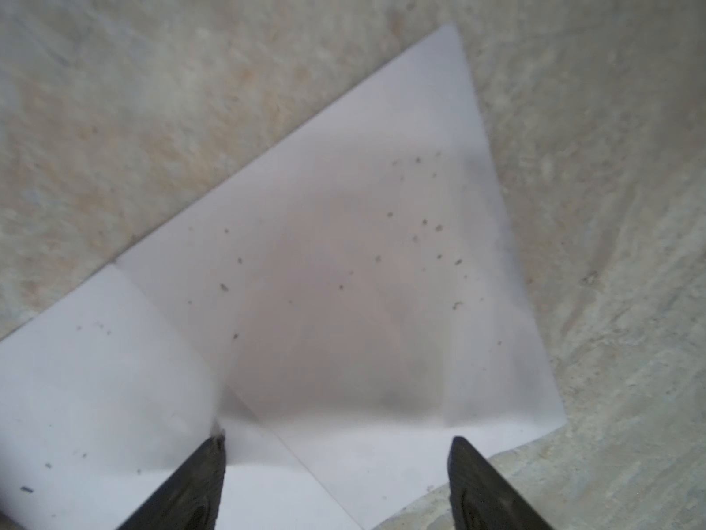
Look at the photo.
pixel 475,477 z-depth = 7 centimeters
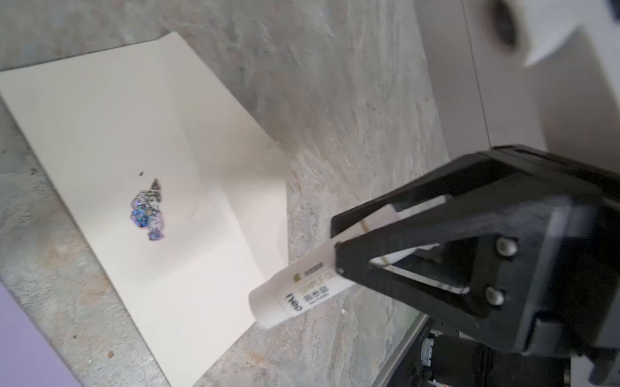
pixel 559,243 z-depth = 13 centimeters
